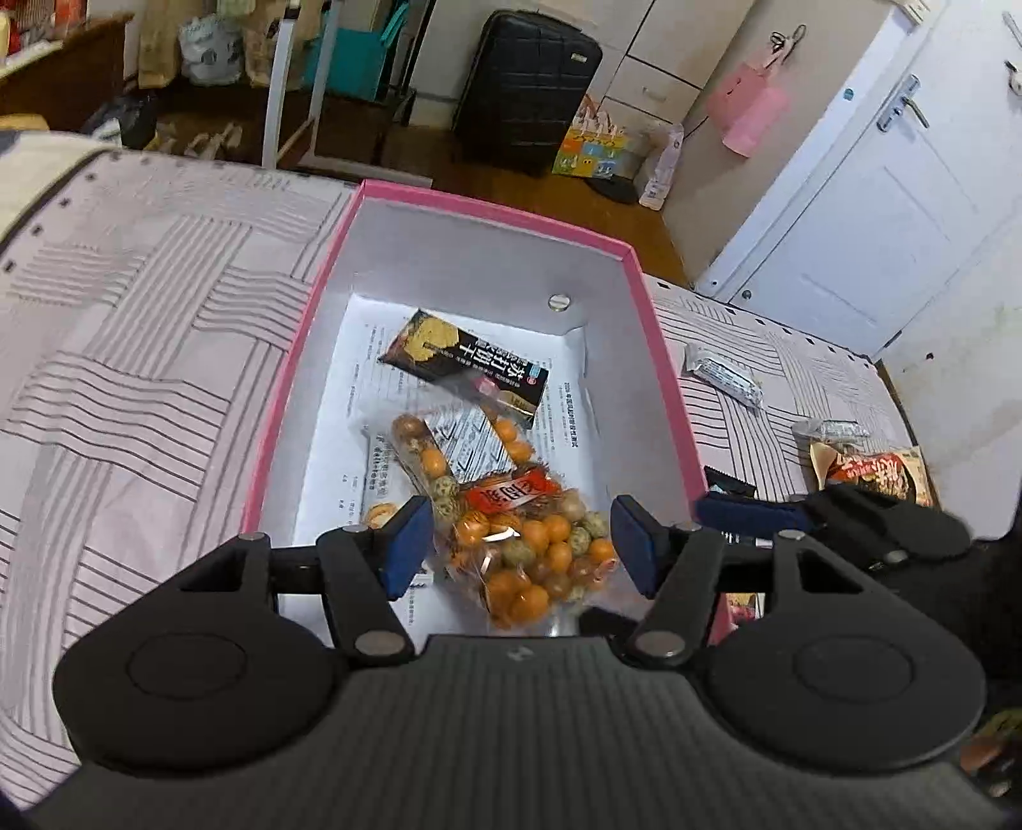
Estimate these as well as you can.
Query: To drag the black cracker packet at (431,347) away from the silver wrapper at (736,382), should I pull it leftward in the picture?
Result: yes
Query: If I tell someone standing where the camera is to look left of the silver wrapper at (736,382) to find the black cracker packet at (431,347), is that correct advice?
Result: yes
